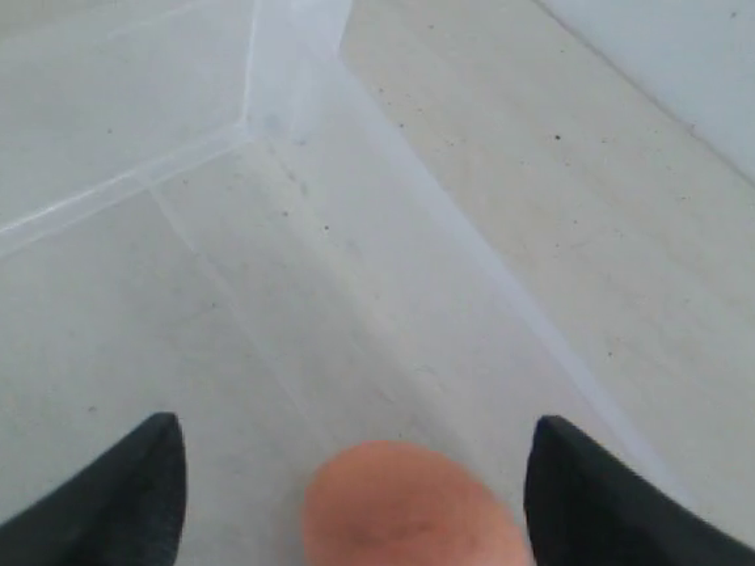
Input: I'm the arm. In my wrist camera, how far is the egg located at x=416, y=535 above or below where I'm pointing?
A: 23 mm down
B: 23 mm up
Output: A: 23 mm down
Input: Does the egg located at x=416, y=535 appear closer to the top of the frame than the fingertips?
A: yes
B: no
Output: B: no
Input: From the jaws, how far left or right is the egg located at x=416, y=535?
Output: 11 mm right
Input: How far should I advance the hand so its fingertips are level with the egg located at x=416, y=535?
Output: 6 mm
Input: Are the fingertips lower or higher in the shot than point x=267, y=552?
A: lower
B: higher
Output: B: higher
